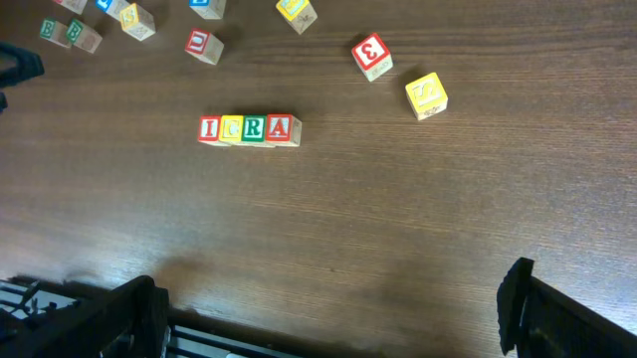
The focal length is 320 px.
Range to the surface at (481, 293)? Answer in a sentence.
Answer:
The surface at (481, 293) sits about 0.304 metres away.
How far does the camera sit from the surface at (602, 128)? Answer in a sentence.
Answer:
The depth is 0.285 metres.
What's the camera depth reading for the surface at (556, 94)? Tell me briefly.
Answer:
Roughly 0.299 metres.
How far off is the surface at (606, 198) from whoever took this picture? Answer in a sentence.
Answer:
I'd estimate 0.279 metres.
